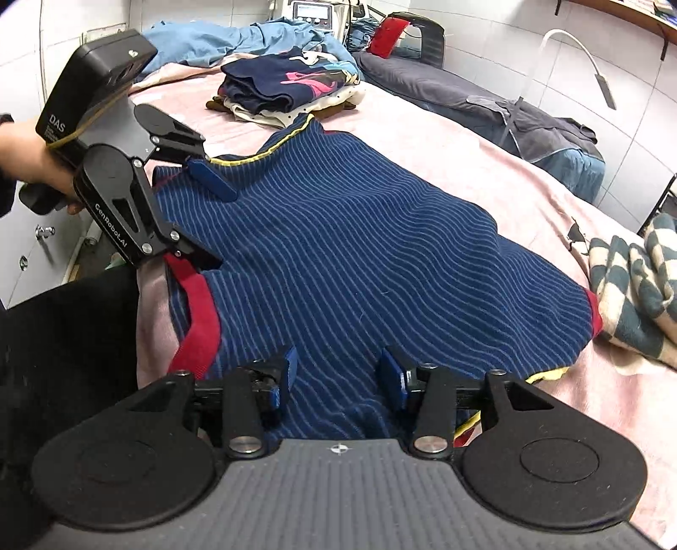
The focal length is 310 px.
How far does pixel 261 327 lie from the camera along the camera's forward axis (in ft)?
0.549

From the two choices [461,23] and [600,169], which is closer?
[600,169]

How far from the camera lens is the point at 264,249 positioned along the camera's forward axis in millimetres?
208

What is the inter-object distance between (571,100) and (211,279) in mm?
1854

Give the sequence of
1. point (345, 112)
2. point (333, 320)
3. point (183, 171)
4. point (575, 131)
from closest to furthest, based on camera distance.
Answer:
point (333, 320)
point (183, 171)
point (345, 112)
point (575, 131)

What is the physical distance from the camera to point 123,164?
17.0cm

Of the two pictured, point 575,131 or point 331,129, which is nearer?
point 331,129

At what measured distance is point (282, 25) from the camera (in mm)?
923

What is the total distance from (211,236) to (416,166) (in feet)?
1.109

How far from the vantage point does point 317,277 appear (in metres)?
0.192

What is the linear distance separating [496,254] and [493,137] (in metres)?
0.960

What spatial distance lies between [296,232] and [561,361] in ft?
0.645

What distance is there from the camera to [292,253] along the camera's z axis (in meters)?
0.208

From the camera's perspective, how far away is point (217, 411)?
78mm

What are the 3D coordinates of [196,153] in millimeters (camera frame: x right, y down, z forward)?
(-129, -108, 242)

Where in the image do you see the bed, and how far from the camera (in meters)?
(518, 194), 0.424 meters

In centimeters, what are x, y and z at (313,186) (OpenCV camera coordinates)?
(-2.7, -8.4, 28.6)

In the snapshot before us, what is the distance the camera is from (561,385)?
17.6cm
